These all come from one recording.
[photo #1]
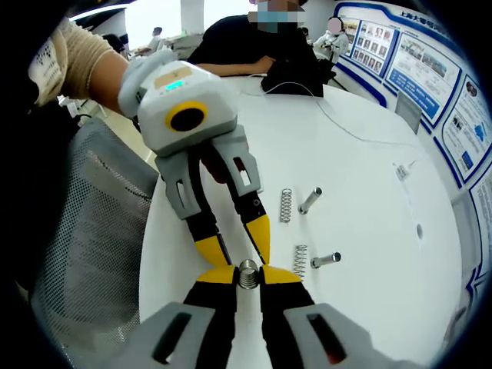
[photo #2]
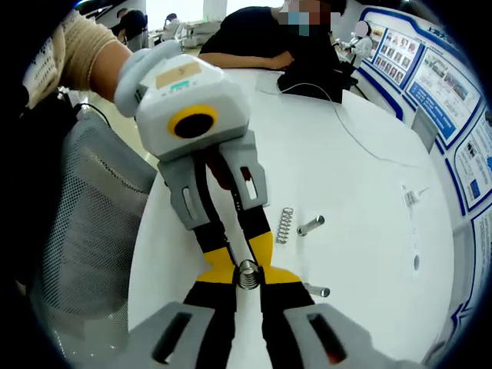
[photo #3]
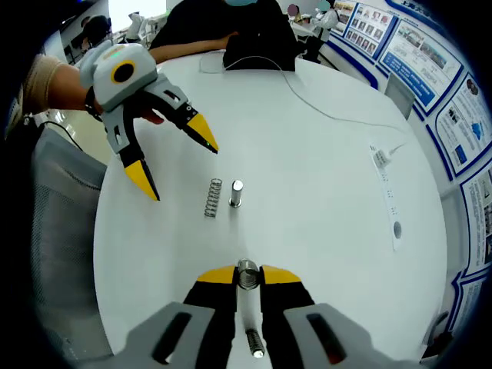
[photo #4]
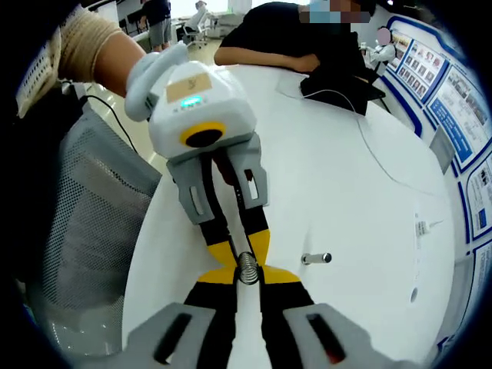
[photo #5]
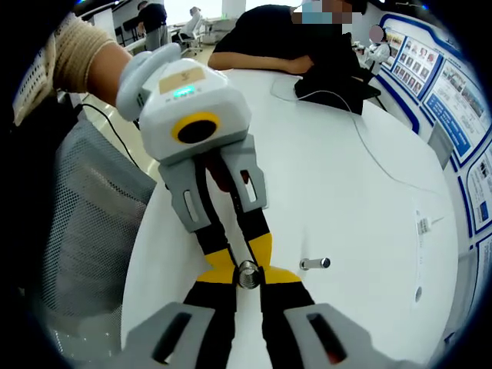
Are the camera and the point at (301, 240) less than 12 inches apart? yes
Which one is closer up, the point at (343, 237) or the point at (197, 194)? the point at (197, 194)
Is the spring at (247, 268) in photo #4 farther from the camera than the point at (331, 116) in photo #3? no
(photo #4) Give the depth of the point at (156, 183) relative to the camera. about 9.3 inches
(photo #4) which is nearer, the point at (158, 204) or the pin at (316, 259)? the pin at (316, 259)
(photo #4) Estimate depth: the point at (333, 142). about 12.0 inches
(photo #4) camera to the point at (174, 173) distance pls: about 5.2 inches
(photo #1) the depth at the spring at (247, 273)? about 4.5 inches
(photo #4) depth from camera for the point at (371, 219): about 9.3 inches
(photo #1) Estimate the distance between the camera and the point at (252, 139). about 12.5 inches
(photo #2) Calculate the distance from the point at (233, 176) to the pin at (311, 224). about 4.8 inches
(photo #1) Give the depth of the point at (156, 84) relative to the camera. about 2.9 inches
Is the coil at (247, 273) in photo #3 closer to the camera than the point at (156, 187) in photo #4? yes
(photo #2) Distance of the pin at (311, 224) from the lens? about 7.4 inches
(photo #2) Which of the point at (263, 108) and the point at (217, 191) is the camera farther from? the point at (263, 108)
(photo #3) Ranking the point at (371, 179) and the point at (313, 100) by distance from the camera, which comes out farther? the point at (313, 100)
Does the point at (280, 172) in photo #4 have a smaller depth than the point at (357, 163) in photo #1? yes
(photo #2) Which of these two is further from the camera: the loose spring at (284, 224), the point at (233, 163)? the loose spring at (284, 224)
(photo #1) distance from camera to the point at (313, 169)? about 11.3 inches
